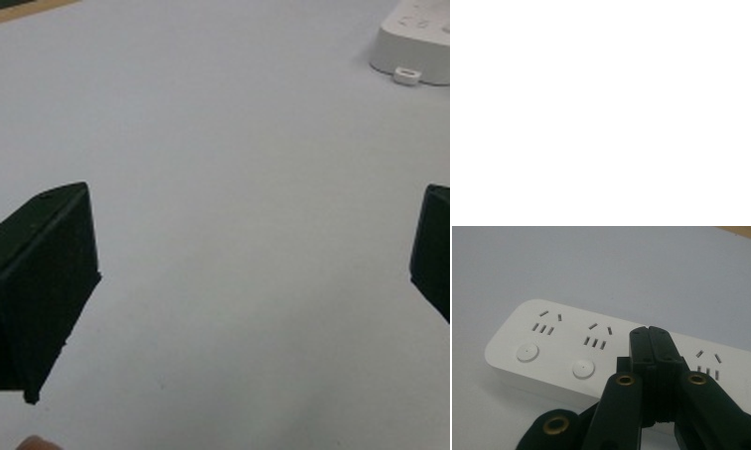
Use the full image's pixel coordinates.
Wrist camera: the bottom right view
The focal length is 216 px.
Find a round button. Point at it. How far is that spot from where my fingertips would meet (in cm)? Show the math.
Where the fingertips would meet: at (640, 347), depth ≈ 11.2 cm
Round button: at (527, 353), depth ≈ 14.7 cm
Forward = object depth - fingertip depth = 14.7 - 11.2 = 3.5 cm
Right of the fingertips ≈ -7.4 cm
Down from the fingertips ≈ 0.7 cm
Distance = sqrt(forward^2 + right^2 + down^2) = sqrt(3.5^2 + (-7.4)^2 + 0.7^2) = 8.2 cm
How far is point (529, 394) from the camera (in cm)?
16.3
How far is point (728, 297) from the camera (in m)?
0.25
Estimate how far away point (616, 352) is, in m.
0.15
